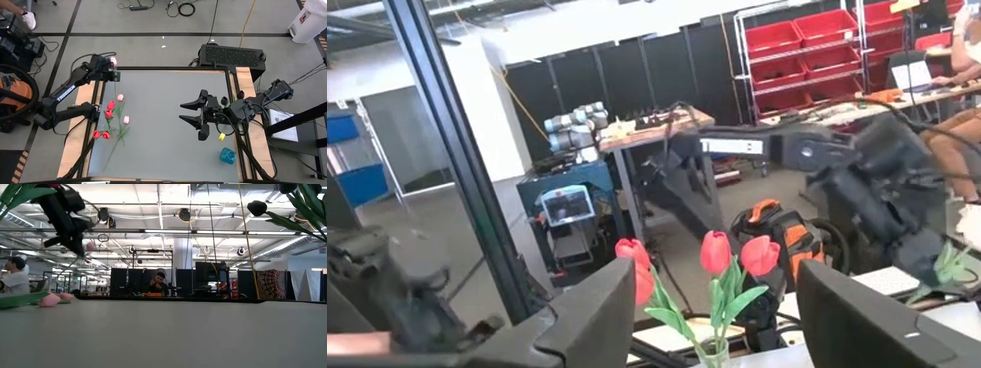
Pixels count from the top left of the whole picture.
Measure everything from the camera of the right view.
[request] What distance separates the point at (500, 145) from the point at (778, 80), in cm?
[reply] 288.2 centimetres
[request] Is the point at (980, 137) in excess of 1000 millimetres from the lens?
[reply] Yes
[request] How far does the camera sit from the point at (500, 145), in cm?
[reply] 442.5 centimetres
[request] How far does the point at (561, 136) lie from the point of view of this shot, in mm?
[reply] 2581 millimetres
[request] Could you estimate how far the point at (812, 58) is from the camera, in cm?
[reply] 366.7 centimetres
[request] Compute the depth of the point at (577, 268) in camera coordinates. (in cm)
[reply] 283.3 centimetres
